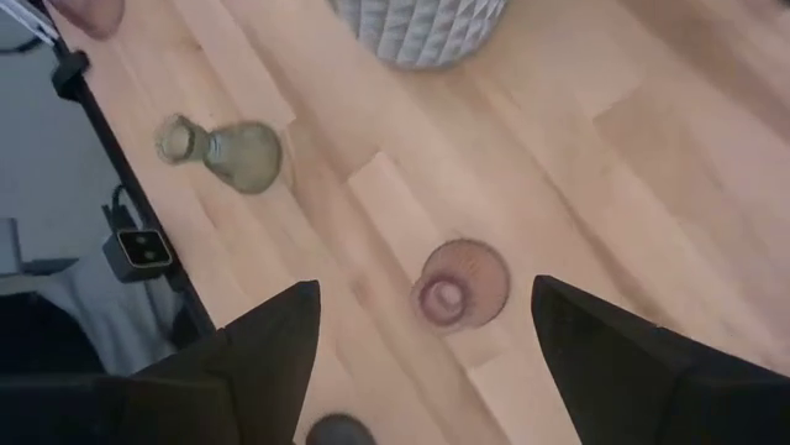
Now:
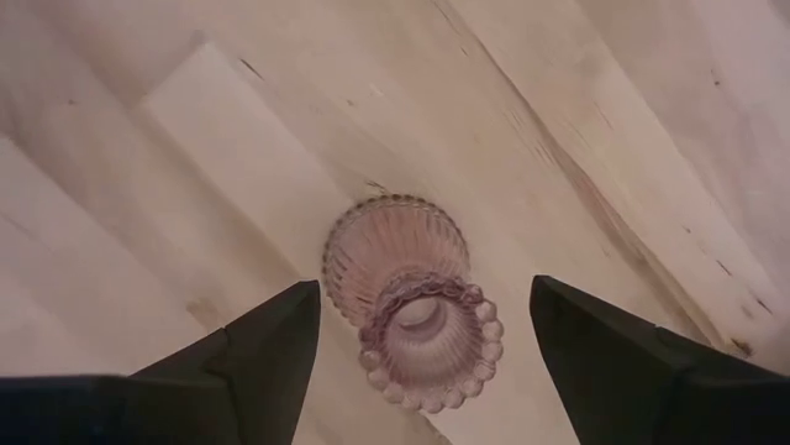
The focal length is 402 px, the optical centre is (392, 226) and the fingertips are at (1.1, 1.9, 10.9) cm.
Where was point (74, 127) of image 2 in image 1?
[317, 190]
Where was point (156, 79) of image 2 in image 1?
[355, 169]
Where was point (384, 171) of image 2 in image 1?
[464, 225]
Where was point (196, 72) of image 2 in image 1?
[374, 166]
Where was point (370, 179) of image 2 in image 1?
[456, 230]
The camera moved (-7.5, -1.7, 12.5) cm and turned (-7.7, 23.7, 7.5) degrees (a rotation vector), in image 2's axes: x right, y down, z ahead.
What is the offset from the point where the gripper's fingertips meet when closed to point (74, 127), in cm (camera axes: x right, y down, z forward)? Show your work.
In image 1: (317, 190)
Lens distortion: small, but the shift is too small to rely on once the turn is undone
Estimated depth ≈ 17.2 cm
Right of the camera ≈ -13.8 cm
Down from the camera ≈ -4.2 cm
From the fingertips = (right, down, depth) − fingertips = (-13.8, -4.2, 17.2) − (1.1, 1.9, 10.9) = (-14.9, -6.1, 6.3) cm
If I closed now, would that point be between the fingertips? no
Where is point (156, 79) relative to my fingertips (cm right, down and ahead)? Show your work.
In image 1: (355, 169)
Lens distortion: small
Corrected for the turn = (355, 169) rotated by (7.7, -23.7, -7.5) degrees = (152, 118)
Parallax in y = 118 − 79 = 39 px
Pixels from centre = 118 − 226 = -108 px
Depth = (focal length × move down − pixels from centre × move ahead) / parallax = (402 × (-1.7) − (-108) × 12.5) / 39 = (-683.4 − (-1350)) / 39 = 666.6 / 39 = 17.1 cm
Right of the camera ≈ -10.2 cm
Down from the camera ≈ -6.3 cm
From the fingertips = (right, down, depth) − fingertips = (-10.2, -6.3, 17.1) − (1.1, 1.9, 10.9) = (-11.3, -8.2, 6.2) cm
If I closed now, would that point be between the fingertips? no
